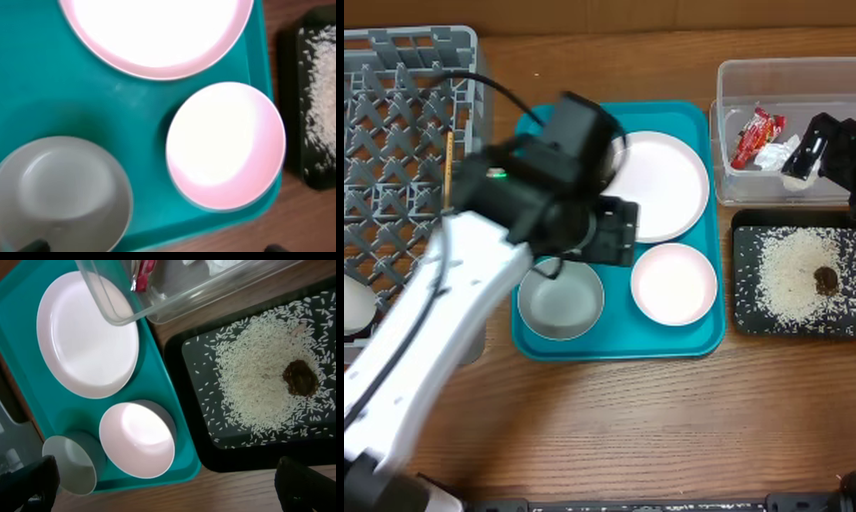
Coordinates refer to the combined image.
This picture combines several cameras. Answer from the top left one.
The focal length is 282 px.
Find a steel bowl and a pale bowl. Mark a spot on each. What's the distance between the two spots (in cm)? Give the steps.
Steel bowl: at (60, 199), depth: about 28.5 cm
Pale bowl: at (225, 146), depth: about 29.8 cm
Gap in the image plane: about 18.0 cm
Depth gap = 29.8 - 28.5 = 1.3 cm
Total distance = sqrt(gap in the image plane^2 + depth gap^2) = sqrt(18.0^2 + 1.3^2) = 18.0 cm
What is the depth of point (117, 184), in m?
0.267
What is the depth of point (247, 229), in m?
0.337
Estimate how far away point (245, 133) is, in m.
0.300
